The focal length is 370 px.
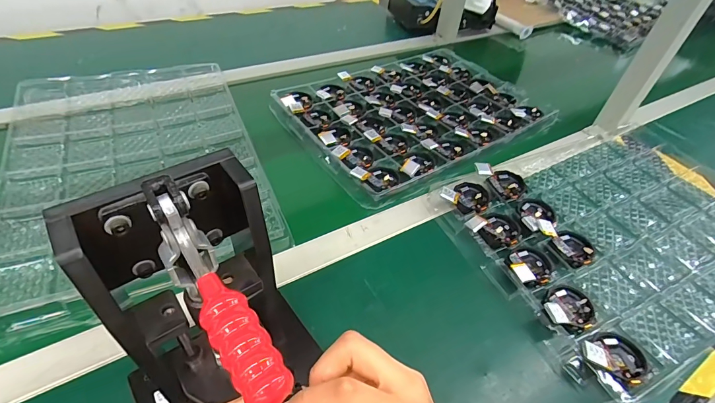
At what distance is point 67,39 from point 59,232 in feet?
2.695

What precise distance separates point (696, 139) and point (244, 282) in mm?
880

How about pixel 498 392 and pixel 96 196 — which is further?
pixel 498 392

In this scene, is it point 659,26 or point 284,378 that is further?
point 659,26

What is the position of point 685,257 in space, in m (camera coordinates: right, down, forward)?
(0.423, 0.073, 0.477)

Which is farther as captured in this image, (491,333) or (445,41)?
(445,41)

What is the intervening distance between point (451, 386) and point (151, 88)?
0.643m

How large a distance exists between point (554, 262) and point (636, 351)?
0.370ft

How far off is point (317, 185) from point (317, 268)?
22.3 centimetres

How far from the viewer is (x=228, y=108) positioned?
2.001 feet

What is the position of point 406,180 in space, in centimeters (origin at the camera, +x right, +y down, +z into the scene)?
(6.9, -3.0, 52.4)

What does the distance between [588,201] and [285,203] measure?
454 mm

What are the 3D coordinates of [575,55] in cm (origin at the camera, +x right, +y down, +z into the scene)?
(62.4, -41.9, 106.4)

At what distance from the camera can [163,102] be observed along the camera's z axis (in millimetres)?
616

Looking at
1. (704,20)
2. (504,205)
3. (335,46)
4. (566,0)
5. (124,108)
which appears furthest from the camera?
(704,20)

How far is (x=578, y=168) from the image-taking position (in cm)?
57.3

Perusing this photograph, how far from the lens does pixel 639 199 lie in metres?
0.532

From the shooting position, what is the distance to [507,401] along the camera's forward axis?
33.0 centimetres

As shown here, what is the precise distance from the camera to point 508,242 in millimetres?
448

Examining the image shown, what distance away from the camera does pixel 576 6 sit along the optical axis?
44.64 inches

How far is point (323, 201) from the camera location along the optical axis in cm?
61.3

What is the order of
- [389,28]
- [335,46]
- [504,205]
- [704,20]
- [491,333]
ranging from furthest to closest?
[704,20] → [389,28] → [335,46] → [504,205] → [491,333]

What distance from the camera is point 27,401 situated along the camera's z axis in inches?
11.58
